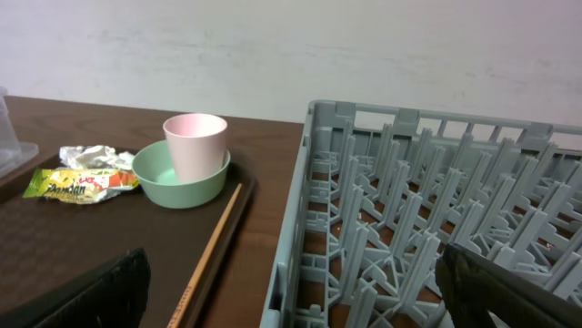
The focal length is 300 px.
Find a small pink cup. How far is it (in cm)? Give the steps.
Position in the image: (196, 145)
Opposite edges: (170, 152), (225, 138)
Size in the image = √((225 - 170)² + (152 - 138)²) = 57 px
True size ≈ 6.6 cm
Distance from the camera = focal length · true size / size in the image = 300 · 6.6 / 57 = 34.7 cm
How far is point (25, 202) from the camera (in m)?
0.351
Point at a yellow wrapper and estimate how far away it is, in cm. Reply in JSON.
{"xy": [75, 186], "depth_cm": 35.7}
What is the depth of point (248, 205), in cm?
37.7
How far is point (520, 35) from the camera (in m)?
0.486
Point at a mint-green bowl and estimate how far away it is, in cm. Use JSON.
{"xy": [175, 195], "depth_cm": 33.4}
